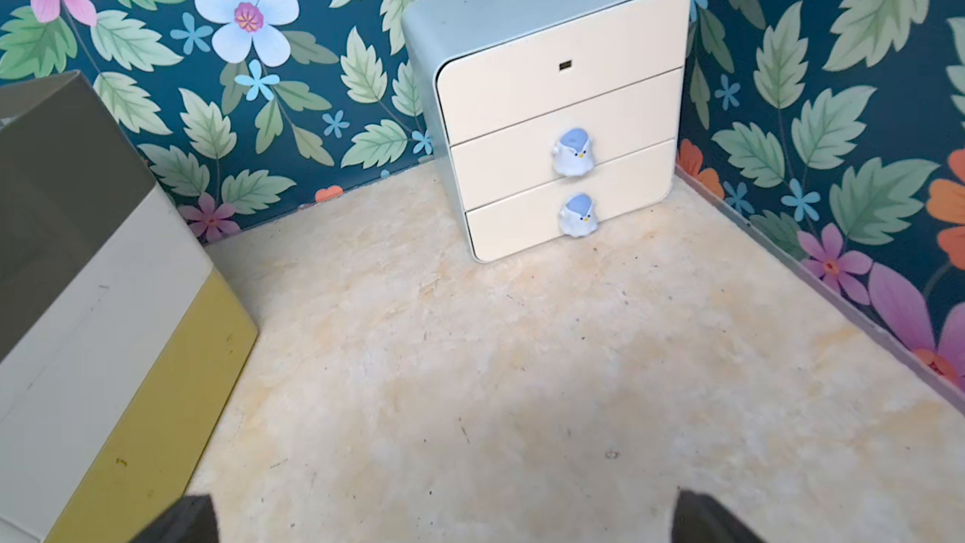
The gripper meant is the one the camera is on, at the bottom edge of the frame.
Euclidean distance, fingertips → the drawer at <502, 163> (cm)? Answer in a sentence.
From the fingertips, the distance to the drawer at <502, 163> comes to 28.4 centimeters.
